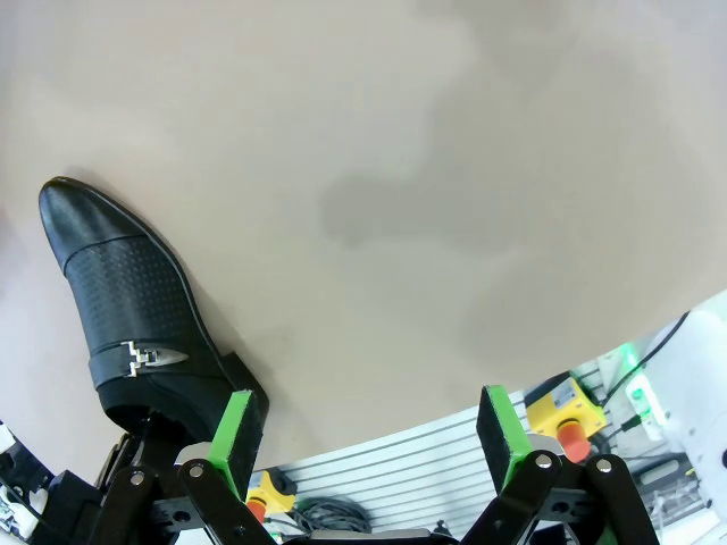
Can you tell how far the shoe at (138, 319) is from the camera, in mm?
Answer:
I'd say 253 mm.
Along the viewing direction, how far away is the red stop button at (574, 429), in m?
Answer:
Roughly 0.408 m from the viewpoint.
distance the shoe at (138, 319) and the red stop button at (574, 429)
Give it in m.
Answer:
Somewhere around 0.448 m.
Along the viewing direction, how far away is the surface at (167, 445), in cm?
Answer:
Close to 27.0 cm.
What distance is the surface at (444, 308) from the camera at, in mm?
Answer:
Looks like 283 mm.
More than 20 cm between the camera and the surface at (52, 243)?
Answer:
Yes.
